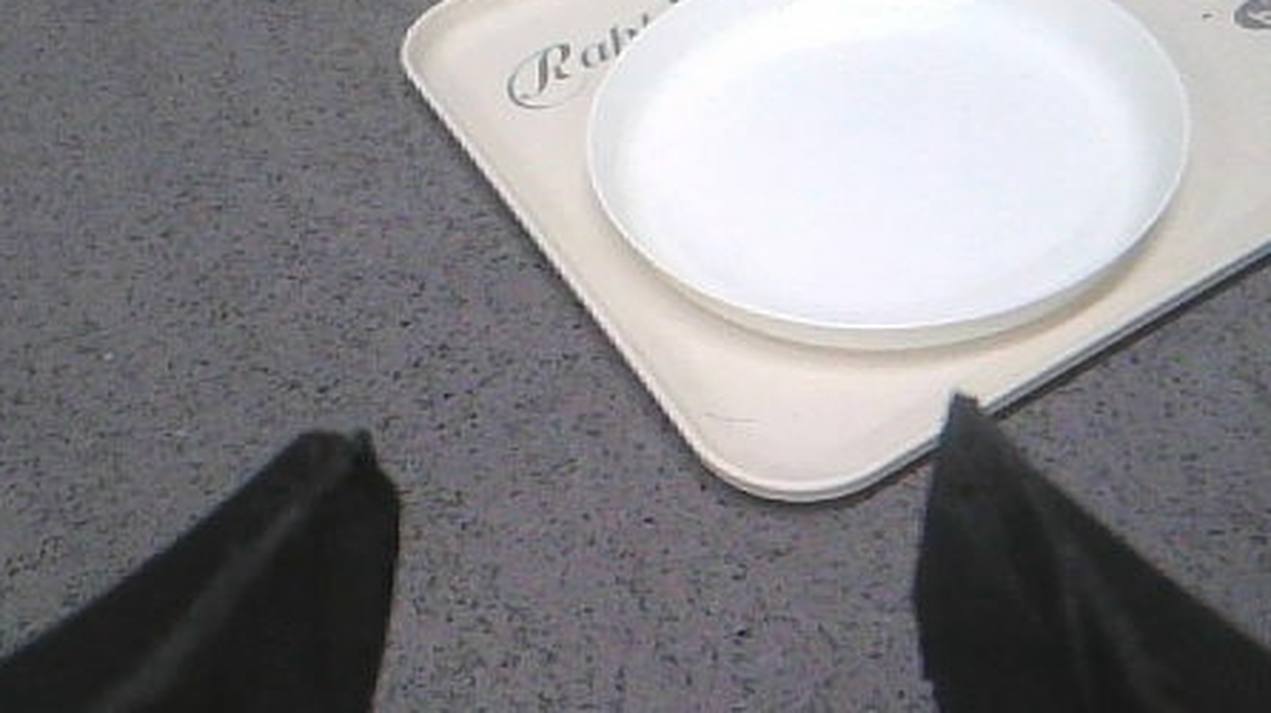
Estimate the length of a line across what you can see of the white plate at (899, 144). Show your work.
Real span ≈ 18.1 cm
Edge pixels: (588, 145), (1186, 145)
Span in the image = 1186 - 588 = 598 px
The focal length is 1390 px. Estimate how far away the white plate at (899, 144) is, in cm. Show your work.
Distance = focal length * real span / span in the image = 1390 * 18.1 / 598 = 42.1 cm
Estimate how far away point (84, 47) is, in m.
0.554
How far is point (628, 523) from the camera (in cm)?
35.8
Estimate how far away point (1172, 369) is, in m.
0.371
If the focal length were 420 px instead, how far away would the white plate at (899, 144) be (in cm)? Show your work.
Distance = focal length * real span / span in the image = 420 * 18.1 / 598 = 12.7 cm
